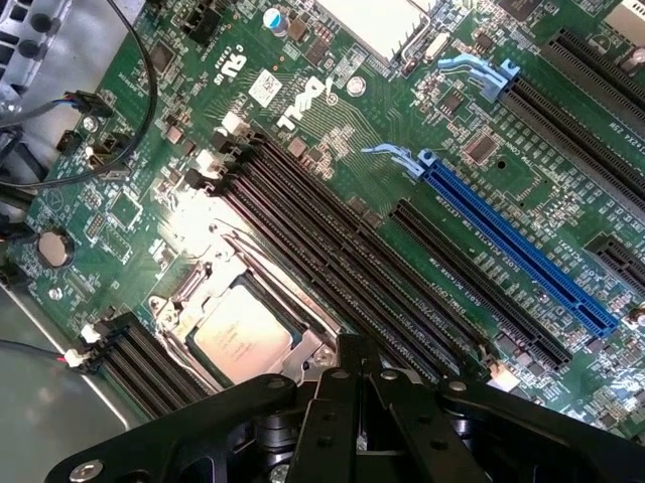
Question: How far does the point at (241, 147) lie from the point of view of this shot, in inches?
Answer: 7.0 in

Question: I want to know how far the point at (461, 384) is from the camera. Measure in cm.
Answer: 10.3 cm

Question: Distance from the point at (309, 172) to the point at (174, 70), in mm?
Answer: 84 mm

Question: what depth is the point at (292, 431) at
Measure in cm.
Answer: 10.0 cm

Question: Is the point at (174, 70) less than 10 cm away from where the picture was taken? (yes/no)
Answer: no

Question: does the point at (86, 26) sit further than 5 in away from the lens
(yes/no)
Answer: yes

